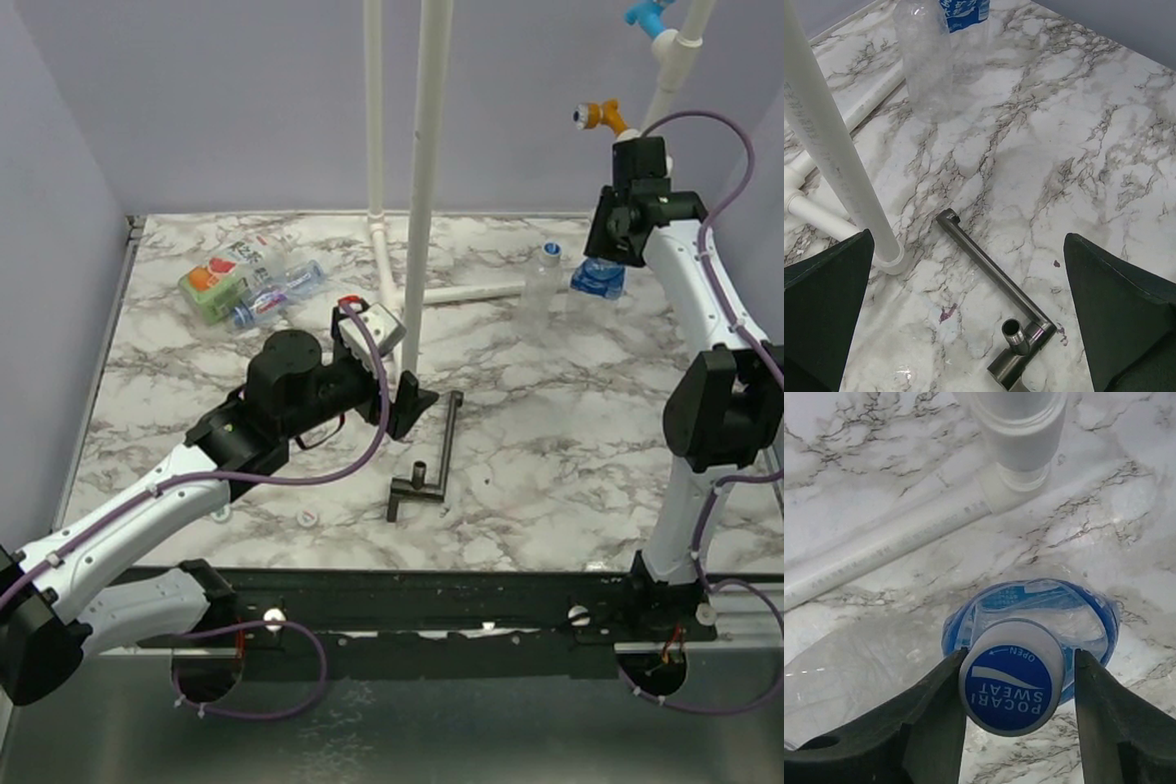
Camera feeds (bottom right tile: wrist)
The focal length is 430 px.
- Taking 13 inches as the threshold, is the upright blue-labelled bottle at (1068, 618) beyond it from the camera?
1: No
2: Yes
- 1
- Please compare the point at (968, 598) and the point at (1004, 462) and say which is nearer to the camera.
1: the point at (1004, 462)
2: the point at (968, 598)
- 1
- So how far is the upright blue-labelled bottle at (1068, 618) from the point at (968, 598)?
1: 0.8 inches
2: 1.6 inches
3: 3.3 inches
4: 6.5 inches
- 4
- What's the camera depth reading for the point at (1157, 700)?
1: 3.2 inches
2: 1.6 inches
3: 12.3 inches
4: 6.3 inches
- 3
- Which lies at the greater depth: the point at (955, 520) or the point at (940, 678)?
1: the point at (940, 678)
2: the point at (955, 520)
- 2
